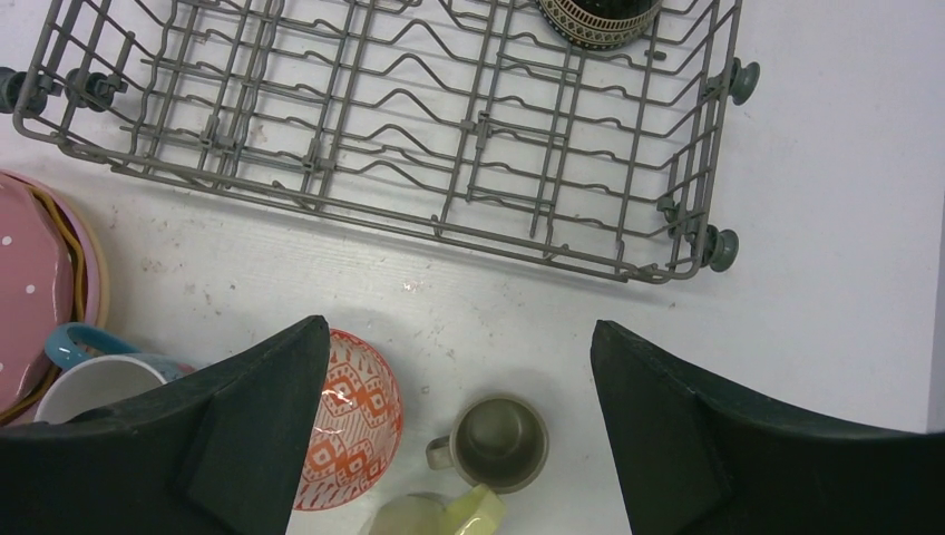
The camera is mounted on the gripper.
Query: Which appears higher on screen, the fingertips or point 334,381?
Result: The fingertips
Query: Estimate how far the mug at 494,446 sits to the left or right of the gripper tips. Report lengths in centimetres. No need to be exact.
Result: Right: 2 cm
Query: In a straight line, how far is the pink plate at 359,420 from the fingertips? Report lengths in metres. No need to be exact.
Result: 0.23 m
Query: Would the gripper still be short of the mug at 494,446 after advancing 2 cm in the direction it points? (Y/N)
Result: Y
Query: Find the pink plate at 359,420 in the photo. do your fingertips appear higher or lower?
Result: Higher
